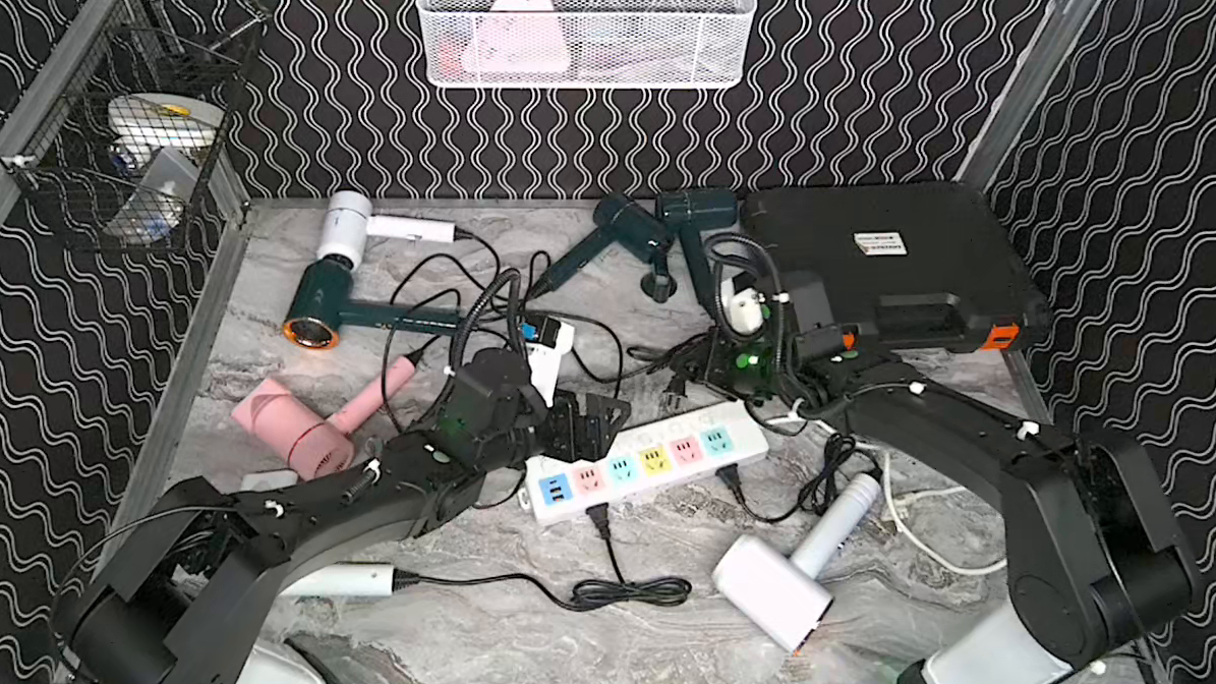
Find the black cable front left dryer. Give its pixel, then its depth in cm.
(626, 588), 83.6 cm
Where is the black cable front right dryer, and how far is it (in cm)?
(821, 488), 92.3 cm
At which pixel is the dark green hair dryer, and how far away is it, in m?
(623, 221), 1.138 m
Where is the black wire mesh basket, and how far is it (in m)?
(129, 143), 0.833 m
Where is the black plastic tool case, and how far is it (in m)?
(932, 253), 1.075 m
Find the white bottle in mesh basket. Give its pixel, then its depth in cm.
(167, 185), 81.0 cm
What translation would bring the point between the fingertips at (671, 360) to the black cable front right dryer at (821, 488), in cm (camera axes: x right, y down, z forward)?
18.4, 15.5, 0.5
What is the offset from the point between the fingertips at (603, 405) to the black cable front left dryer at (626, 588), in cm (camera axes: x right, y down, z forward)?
2.3, 19.8, -2.3
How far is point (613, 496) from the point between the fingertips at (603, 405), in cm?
12.4
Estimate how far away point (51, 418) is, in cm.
81.9
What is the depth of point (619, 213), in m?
1.142
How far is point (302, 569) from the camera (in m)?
0.508
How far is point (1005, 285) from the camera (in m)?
1.042
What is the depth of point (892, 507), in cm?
87.4
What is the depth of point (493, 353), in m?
0.706
